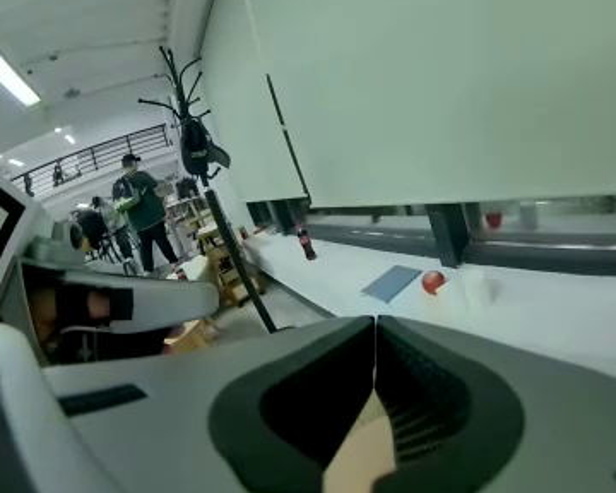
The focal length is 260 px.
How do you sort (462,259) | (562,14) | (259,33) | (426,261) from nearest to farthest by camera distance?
(562,14) < (462,259) < (426,261) < (259,33)

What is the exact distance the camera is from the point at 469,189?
615 mm

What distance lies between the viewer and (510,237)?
0.763m

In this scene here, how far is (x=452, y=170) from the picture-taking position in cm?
63.5

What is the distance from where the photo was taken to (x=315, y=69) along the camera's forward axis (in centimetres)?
93.6

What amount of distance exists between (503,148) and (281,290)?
6.864ft

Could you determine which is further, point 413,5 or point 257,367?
point 413,5

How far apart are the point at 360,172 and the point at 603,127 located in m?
0.830

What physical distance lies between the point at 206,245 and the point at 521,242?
2505mm

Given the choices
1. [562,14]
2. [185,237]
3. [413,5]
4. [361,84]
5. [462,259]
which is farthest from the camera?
[185,237]

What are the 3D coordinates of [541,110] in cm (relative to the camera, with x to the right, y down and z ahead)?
(48.9, -28.0, 35.6)

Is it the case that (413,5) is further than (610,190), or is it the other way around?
(413,5)

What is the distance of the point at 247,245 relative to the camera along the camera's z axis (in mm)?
2773

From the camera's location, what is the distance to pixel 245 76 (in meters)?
1.563

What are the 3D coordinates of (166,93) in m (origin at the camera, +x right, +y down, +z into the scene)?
(-2.219, -2.116, 3.405)

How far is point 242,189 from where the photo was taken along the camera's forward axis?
9.080 feet

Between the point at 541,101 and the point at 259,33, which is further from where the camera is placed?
the point at 259,33

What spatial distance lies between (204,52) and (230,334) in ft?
8.586

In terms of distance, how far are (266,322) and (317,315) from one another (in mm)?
370

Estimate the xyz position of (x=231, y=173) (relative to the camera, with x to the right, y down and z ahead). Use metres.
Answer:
(-0.865, -0.777, 2.872)

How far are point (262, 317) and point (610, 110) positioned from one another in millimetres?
1685

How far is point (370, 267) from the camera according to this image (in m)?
1.199

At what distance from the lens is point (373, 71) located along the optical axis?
0.698 metres
